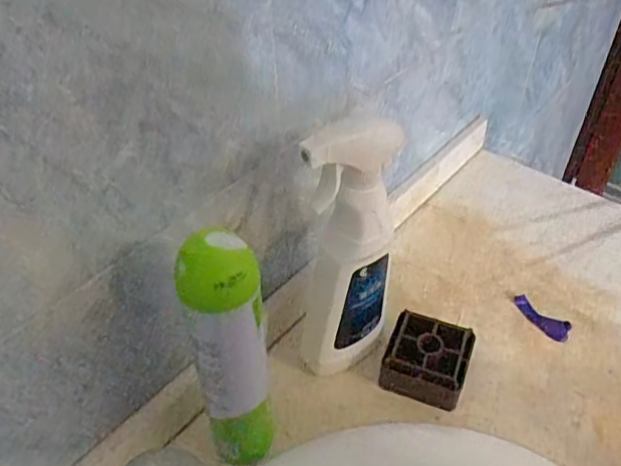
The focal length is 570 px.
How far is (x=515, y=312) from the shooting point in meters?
0.631

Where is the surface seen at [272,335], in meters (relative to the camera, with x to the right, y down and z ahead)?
(-0.038, 0.104, 0.575)

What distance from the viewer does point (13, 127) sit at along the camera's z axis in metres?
0.296

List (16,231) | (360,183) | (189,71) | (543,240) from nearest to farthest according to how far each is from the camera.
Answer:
(16,231), (189,71), (360,183), (543,240)

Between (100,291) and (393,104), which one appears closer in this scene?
(100,291)

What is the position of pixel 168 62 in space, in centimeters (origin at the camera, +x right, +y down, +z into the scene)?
(-8.7, -10.4, 35.4)

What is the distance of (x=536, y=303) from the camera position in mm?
641

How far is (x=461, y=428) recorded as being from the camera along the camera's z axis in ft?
1.701

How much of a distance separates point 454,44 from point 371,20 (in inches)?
8.47

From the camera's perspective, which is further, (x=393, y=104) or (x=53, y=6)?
(x=393, y=104)

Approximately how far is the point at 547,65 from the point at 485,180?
1.326 ft

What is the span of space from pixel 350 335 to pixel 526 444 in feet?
0.617

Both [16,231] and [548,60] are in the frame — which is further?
[548,60]

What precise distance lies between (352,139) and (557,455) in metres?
0.346

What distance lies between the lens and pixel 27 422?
15.55 inches

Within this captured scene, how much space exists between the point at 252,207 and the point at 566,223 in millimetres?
476

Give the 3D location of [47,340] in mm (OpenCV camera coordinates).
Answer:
(-167, 69, 374)

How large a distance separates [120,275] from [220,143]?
11.7 centimetres

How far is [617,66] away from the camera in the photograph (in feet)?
4.710

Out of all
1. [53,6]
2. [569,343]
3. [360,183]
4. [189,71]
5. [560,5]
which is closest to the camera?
[53,6]

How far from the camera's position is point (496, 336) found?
1.993 feet

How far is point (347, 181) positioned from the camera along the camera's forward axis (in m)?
0.435

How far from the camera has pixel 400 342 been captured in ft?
1.811
